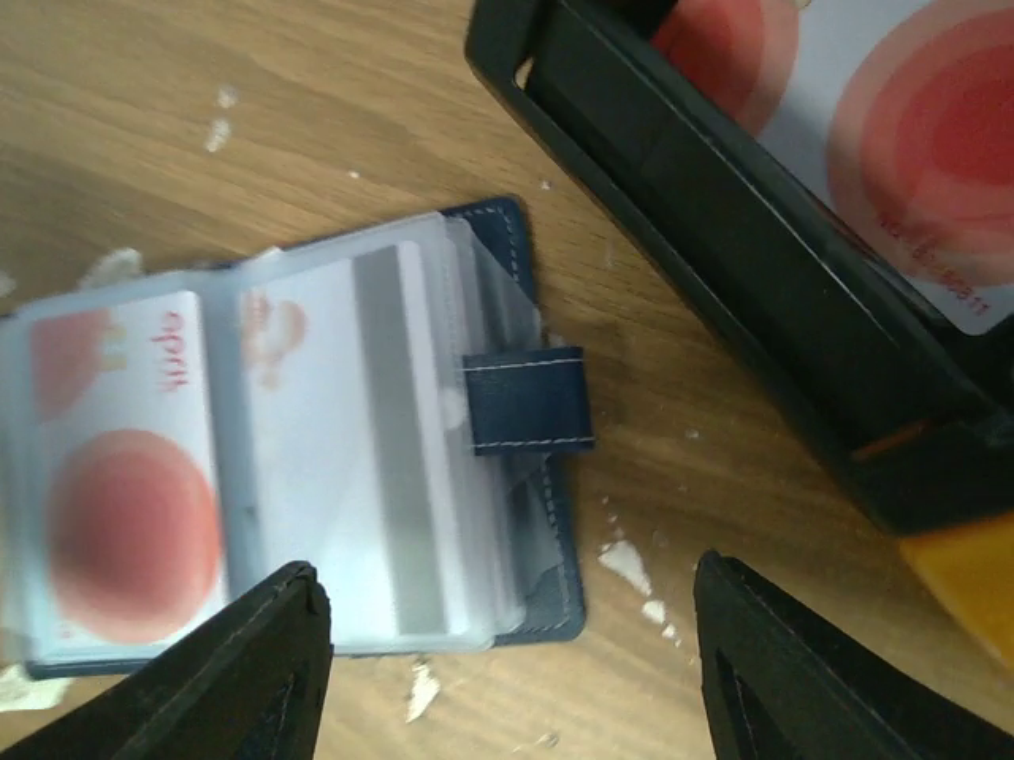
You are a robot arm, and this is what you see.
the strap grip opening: 2.4 cm.
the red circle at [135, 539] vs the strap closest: The strap.
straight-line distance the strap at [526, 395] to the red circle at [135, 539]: 10.6 cm.
